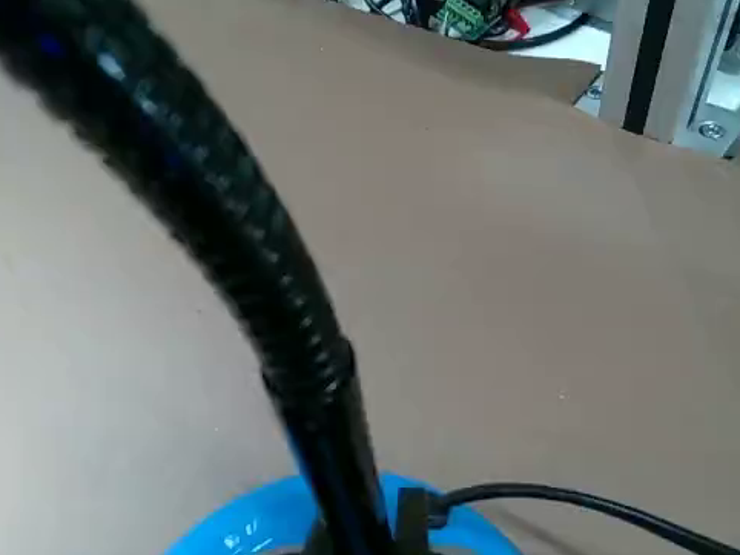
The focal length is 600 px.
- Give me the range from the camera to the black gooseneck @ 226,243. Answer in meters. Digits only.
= 0.05
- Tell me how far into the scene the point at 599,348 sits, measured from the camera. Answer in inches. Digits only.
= 9
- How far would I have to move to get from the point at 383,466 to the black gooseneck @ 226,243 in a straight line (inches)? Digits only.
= 6
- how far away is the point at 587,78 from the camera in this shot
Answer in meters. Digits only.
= 0.32
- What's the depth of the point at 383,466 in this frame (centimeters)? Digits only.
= 20
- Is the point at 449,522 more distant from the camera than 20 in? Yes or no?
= No
